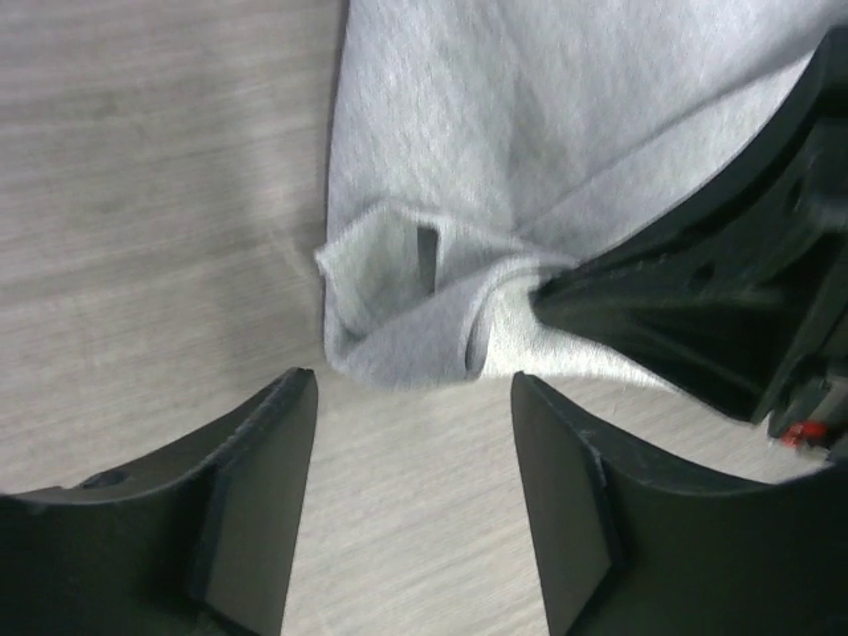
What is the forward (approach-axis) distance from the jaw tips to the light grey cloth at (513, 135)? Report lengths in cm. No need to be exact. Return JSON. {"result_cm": 9}
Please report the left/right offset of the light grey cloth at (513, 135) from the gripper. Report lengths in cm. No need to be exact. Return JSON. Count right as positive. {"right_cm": 4}
